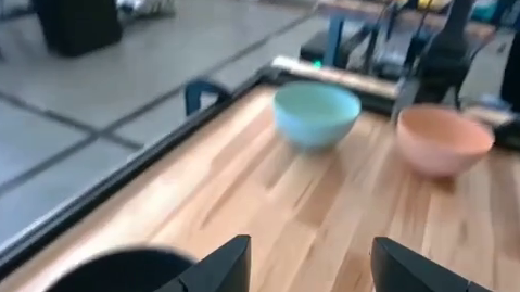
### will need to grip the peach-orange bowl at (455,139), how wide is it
14.8 cm.

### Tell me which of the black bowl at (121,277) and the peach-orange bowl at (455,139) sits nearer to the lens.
The black bowl.

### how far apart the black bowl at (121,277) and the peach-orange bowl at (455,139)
56.3 cm.

